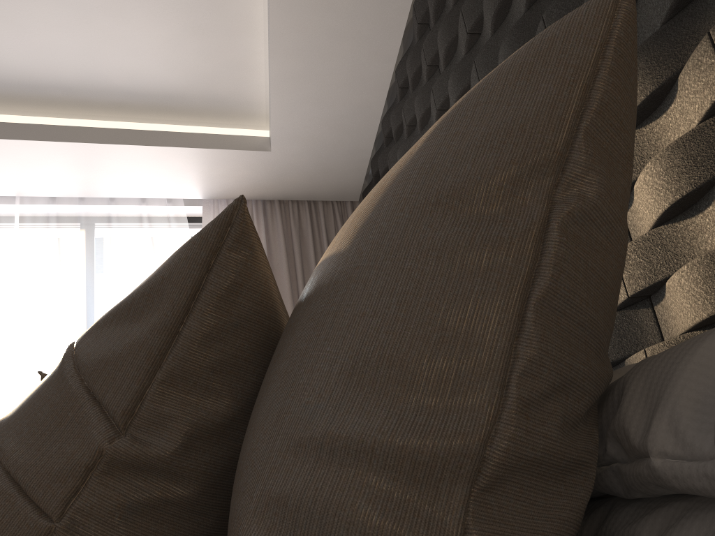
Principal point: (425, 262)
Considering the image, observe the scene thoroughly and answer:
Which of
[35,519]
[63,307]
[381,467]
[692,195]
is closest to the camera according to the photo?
[381,467]

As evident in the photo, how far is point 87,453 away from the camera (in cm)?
55

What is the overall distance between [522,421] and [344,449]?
12 centimetres

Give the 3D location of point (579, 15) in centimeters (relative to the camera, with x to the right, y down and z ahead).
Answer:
(13, -20, 50)

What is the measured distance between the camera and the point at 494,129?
0.49 m

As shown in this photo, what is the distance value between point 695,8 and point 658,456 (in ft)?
2.82

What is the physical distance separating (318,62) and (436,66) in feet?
1.99

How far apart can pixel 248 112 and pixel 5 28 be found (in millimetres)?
1073

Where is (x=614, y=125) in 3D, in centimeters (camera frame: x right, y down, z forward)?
(15, -11, 50)

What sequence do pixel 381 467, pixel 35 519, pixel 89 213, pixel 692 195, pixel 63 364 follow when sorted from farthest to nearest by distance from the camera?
pixel 89 213 > pixel 692 195 > pixel 63 364 > pixel 35 519 > pixel 381 467

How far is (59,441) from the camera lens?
56 cm

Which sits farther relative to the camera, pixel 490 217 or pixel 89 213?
pixel 89 213

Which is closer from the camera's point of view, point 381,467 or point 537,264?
point 381,467

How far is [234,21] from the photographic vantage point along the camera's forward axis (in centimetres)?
259

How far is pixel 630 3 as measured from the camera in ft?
1.65

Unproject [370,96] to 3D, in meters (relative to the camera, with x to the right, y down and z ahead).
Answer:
(-0.26, -0.79, 2.95)

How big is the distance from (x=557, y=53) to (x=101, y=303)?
3241mm

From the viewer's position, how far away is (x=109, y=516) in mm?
548

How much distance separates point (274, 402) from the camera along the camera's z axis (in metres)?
0.47

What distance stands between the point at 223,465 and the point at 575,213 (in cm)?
41

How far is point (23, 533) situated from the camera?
1.75 feet

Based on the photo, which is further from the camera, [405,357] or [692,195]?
[692,195]

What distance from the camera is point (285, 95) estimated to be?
2.82 meters
